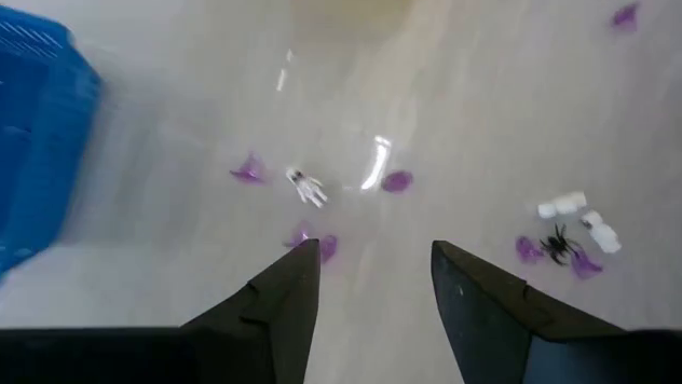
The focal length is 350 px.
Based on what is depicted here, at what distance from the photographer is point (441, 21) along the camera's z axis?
27.2cm

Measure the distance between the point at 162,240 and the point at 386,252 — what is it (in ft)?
0.547

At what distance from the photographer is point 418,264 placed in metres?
0.272

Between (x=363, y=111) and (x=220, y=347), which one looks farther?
(x=363, y=111)

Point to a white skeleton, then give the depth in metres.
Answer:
[310, 190], 0.263 metres

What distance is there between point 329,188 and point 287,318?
200 millimetres

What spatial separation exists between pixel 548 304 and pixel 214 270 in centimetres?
23.7

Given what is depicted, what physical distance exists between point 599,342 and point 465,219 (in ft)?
0.788

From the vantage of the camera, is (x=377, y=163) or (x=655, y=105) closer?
(x=377, y=163)

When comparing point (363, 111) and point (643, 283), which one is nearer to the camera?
point (363, 111)

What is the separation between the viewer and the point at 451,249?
0.097 meters

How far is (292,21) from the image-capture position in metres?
0.262

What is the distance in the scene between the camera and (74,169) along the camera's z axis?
0.242 meters

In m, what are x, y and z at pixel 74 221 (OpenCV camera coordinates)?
(-0.190, 0.021, 0.249)

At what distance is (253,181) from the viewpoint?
26.0cm

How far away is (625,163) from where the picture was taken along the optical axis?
28.8cm

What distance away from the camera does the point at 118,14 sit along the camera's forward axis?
25.0 centimetres

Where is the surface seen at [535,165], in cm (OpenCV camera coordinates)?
(15.8, -2.1, 28.1)
